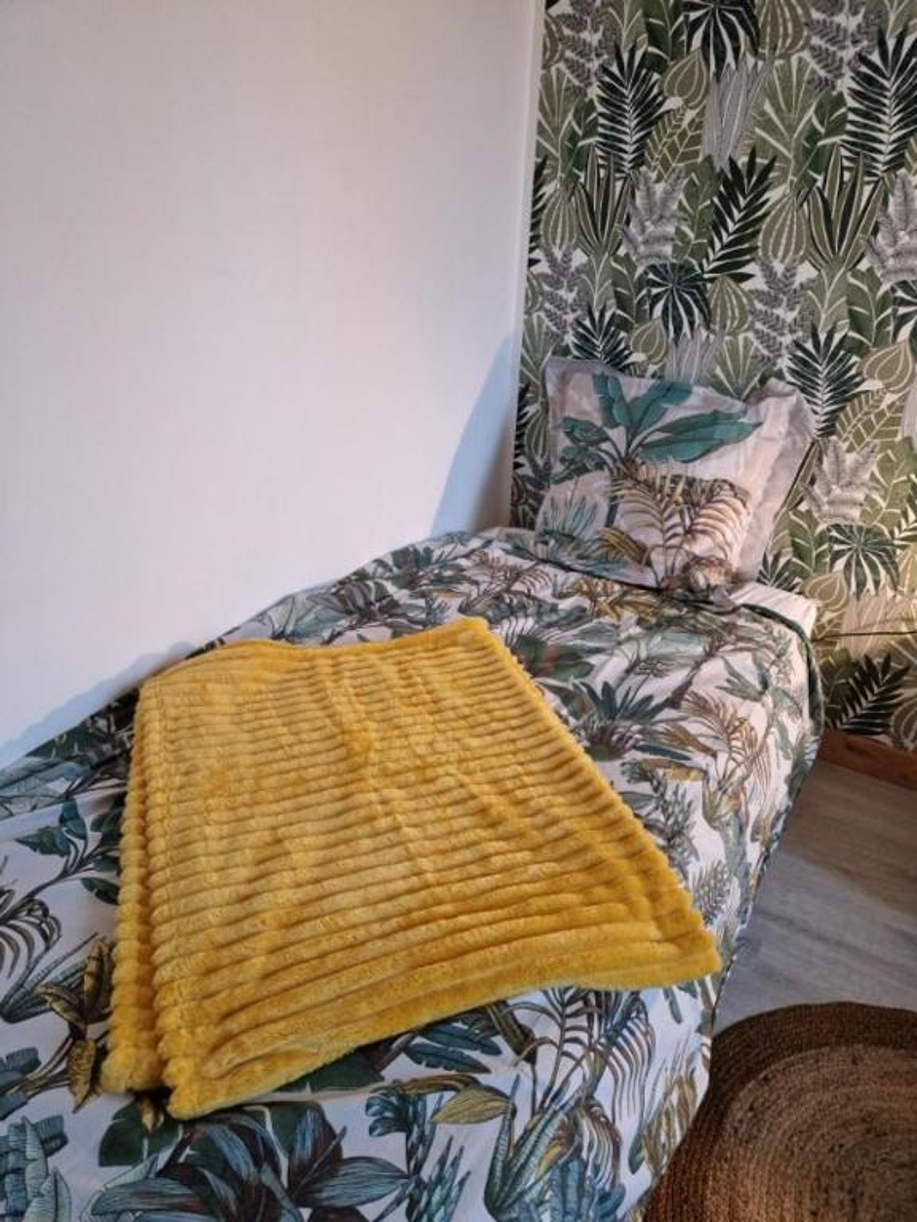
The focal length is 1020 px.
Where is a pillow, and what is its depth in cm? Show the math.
Position in the image: (667, 476)
Opposite edges: (550, 467), (792, 482)
Size in pixels = sqrt((792 - 550)^2 + (482 - 467)^2) = 242 px
Actual size: about 55.4 cm
Depth = focal length * actual size / size in pixels = 1020 * 55.4 / 242 = 233.5 cm
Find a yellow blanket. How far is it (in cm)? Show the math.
Position in the image: (365, 863)
Opposite edges: (121, 906), (632, 815)
Size in pixels = sqrt((632 - 121)^2 + (906 - 815)^2) = 519 px
Actual size: about 74.0 cm
Depth = focal length * actual size / size in pixels = 1020 * 74.0 / 519 = 145.4 cm
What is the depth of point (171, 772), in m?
1.602
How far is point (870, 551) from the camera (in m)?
2.364
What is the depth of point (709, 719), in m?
1.818
